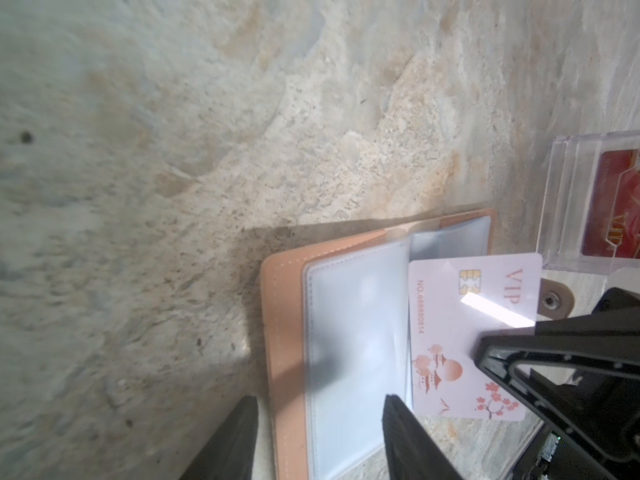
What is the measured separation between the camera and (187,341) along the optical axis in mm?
77

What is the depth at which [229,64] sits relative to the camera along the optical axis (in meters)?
0.07

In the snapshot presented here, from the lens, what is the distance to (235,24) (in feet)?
0.24

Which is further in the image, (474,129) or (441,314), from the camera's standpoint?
(474,129)

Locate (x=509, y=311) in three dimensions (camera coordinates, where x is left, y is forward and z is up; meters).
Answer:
(-0.086, 0.119, -0.031)

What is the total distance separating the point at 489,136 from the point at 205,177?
16.7 centimetres

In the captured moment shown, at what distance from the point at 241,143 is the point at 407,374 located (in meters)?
0.13

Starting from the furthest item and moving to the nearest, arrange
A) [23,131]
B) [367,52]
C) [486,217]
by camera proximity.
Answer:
[486,217] → [367,52] → [23,131]

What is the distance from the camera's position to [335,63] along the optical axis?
3.70 inches

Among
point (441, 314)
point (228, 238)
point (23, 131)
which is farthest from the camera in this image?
point (441, 314)

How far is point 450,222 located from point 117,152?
0.489 ft

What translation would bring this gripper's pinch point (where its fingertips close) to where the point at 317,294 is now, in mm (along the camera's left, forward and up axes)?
(1, 10, 35)

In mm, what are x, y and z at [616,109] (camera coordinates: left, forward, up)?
(-369, 338, 151)

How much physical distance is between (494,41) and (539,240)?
0.18 m

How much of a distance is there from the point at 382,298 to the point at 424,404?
0.221 ft

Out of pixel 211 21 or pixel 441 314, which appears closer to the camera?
pixel 211 21

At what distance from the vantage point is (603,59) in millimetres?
271

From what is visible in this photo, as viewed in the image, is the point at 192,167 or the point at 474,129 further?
the point at 474,129

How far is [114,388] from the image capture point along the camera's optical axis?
2.68 inches

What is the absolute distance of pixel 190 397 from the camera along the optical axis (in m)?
0.08

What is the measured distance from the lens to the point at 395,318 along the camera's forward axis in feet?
0.42

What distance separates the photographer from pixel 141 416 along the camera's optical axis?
72 millimetres

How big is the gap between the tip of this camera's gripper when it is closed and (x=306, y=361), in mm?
17

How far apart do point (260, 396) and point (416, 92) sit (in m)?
0.13

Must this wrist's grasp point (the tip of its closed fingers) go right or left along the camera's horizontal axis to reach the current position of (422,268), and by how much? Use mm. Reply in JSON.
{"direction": "right", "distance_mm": 49}

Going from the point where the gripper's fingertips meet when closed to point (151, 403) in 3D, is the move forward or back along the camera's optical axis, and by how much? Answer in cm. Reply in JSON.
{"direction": "back", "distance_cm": 1.8}

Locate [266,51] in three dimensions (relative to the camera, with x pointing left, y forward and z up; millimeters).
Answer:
(16, 80, 51)
